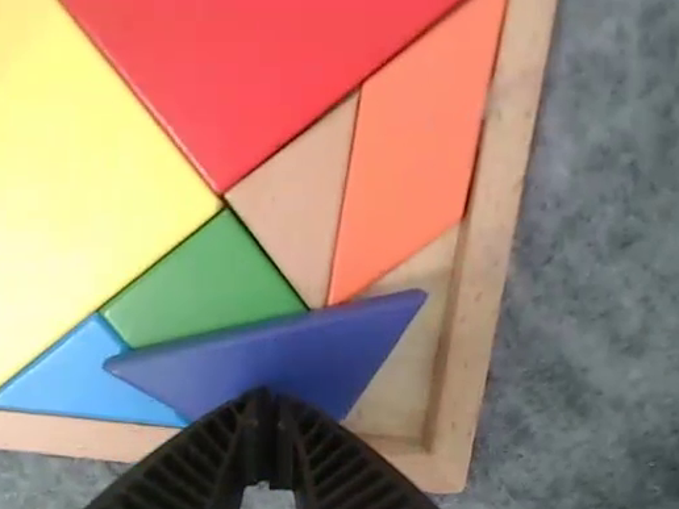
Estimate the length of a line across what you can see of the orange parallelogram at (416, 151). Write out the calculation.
Actual size ~ 2.6 cm
Endpoints: (352, 139), (474, 163)
Size in pixels = sqrt((474 - 352)**2 + (163 - 139)**2) = 124 px
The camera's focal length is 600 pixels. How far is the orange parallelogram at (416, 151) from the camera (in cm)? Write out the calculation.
Depth = focal length * actual size / size in pixels = 600 * 2.6 / 124 = 12.6 cm
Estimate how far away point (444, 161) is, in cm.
12.4
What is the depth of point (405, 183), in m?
0.125
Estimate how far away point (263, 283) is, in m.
0.129
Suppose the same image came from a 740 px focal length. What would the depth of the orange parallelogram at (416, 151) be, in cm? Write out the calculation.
Depth = focal length * actual size / size in pixels = 740 * 2.6 / 124 = 15.5 cm
